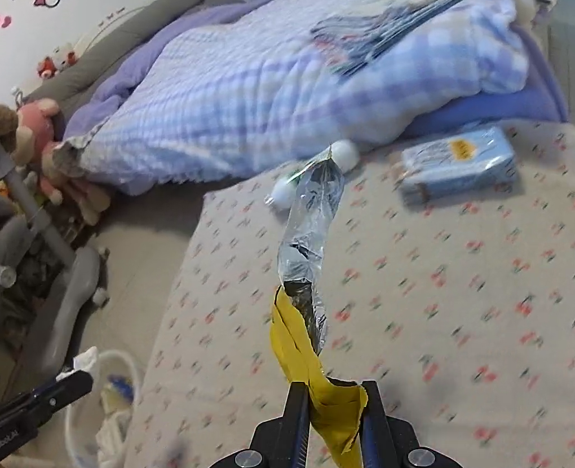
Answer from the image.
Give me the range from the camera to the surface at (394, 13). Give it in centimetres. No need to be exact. Roughly 33 centimetres.
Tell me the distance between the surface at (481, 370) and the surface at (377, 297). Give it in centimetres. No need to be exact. Roughly 11 centimetres.
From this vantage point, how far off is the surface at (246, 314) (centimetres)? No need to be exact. Roughly 34 centimetres.
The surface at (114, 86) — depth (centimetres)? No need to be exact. Roughly 128 centimetres.
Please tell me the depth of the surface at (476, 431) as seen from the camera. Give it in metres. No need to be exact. Roughly 0.18 metres.
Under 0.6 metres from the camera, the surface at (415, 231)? Yes.
